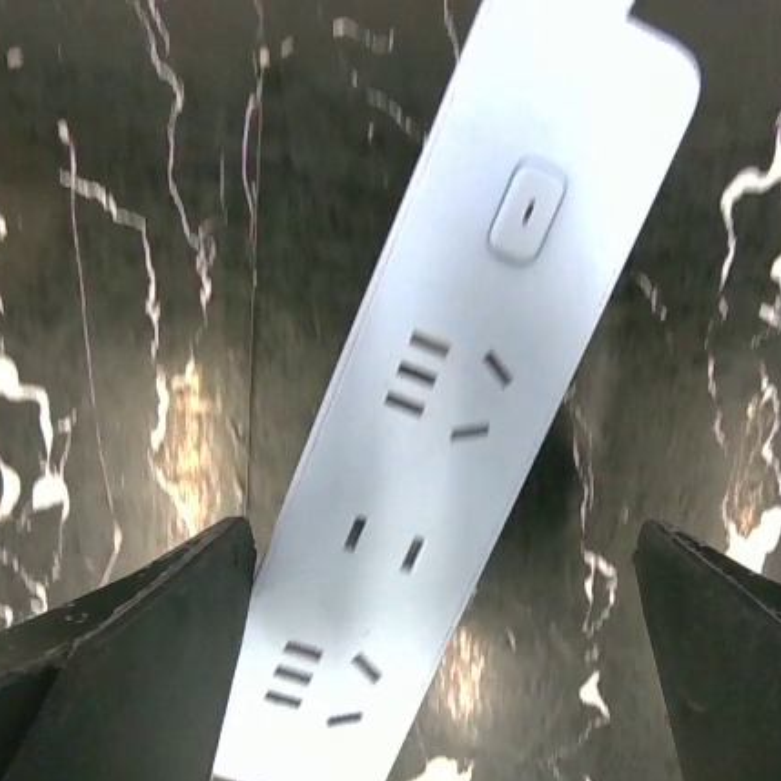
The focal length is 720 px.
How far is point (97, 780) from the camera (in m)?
0.085
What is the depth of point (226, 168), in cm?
15.9
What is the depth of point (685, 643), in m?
0.118
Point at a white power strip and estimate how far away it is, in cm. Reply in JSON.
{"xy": [568, 101], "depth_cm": 11.2}
